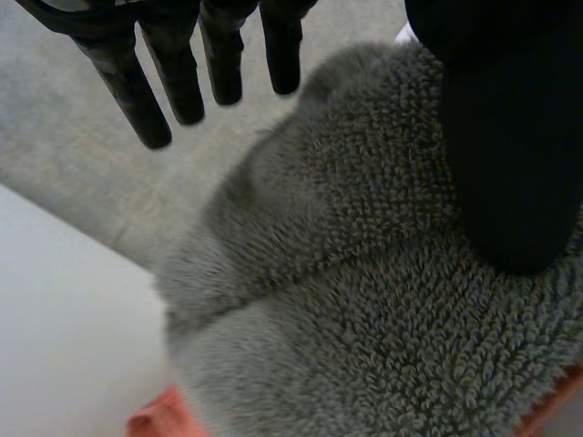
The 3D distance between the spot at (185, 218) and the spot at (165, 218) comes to 2.5 centimeters.
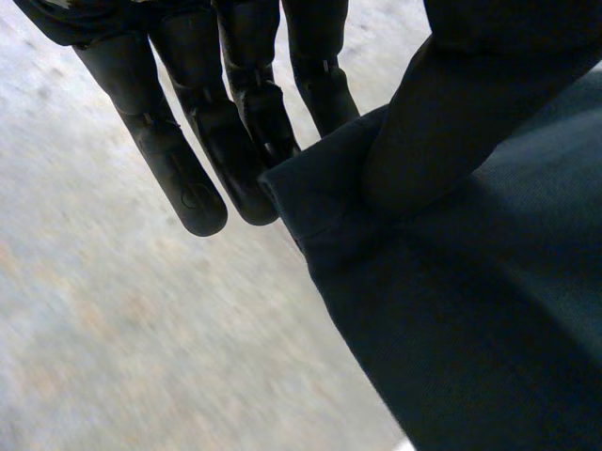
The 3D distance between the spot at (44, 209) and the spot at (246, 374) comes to 38.2 centimeters.
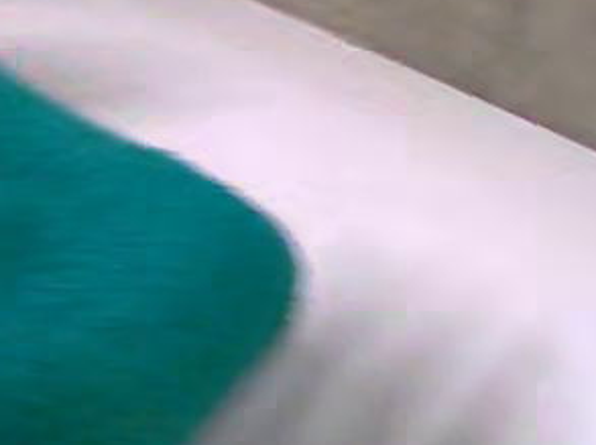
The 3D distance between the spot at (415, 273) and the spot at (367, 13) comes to 40.2 centimeters.
